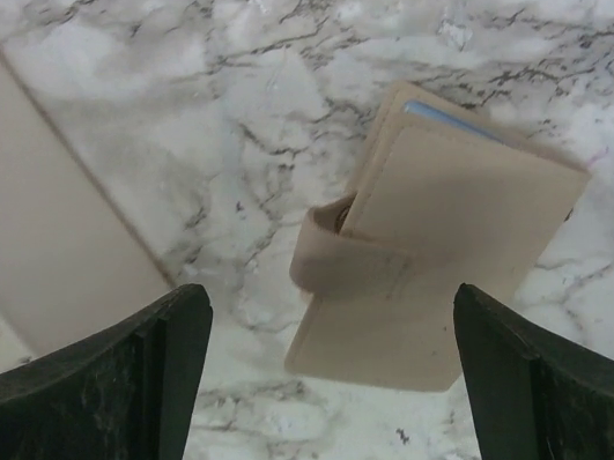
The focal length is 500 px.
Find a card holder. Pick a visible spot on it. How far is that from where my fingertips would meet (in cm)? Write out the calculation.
Where the fingertips would meet: at (329, 296), depth: about 14.9 cm
Card holder: at (451, 212), depth: about 15.8 cm
Forward = object depth - fingertip depth = 15.8 - 14.9 = 0.9 cm
Right of the fingertips: about 3.8 cm
Down from the fingertips: about -2.5 cm
Total distance = sqrt(forward^2 + right^2 + down^2) = sqrt(0.9^2 + 3.8^2 + (-2.5)^2) = 4.6 cm
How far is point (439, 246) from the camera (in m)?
0.164
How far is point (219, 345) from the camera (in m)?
0.258
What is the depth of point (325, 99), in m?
0.196
